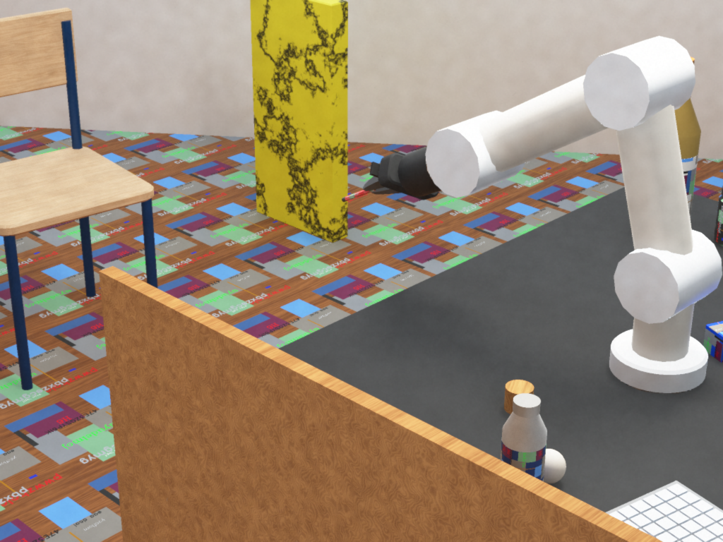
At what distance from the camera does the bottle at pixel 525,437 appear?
About 1.42 m from the camera.
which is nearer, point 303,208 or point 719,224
The nearer one is point 719,224.
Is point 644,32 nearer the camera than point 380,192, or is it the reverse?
Point 380,192, it seems.
